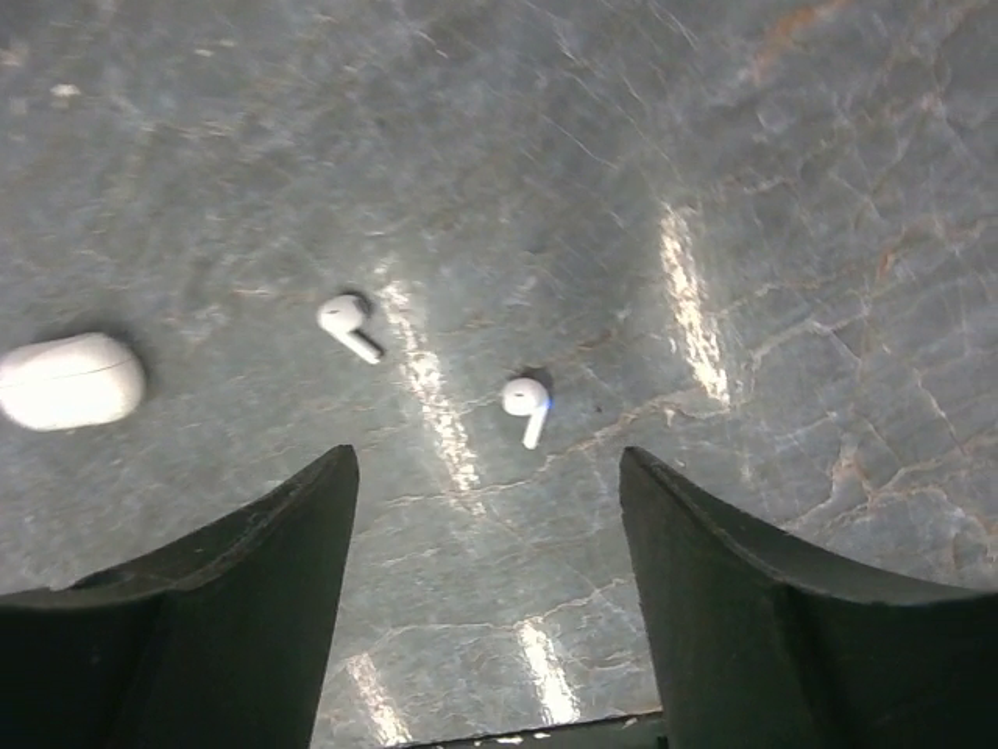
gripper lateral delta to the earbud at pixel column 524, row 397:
0.014 m right
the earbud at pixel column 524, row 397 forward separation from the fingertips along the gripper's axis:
0.071 m
